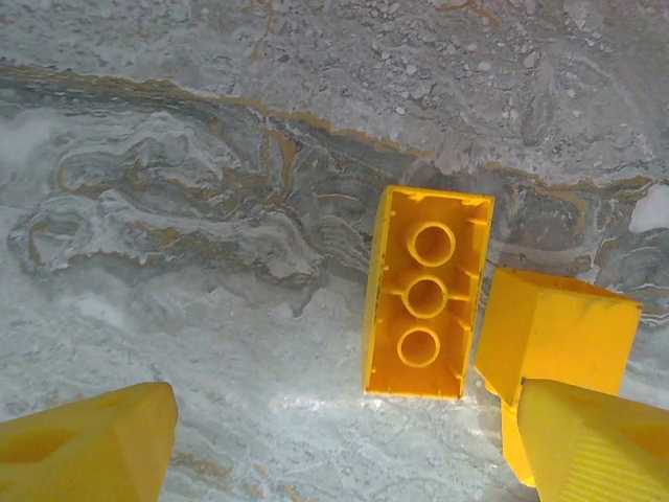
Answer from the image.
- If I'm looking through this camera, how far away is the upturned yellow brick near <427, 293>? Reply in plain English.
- The distance from the camera to the upturned yellow brick near <427, 293> is 13 cm.
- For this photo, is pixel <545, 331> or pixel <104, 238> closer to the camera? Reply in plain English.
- In the comparison between pixel <545, 331> and pixel <104, 238>, the closer to the camera is pixel <545, 331>.
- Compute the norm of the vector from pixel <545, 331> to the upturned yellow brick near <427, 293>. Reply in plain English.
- The distance of pixel <545, 331> from the upturned yellow brick near <427, 293> is about 3 cm.
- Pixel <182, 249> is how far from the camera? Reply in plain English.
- Pixel <182, 249> sits 14 cm from the camera.
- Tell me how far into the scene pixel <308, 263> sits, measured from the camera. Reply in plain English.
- Along the camera's viewing axis, pixel <308, 263> is 14 cm out.
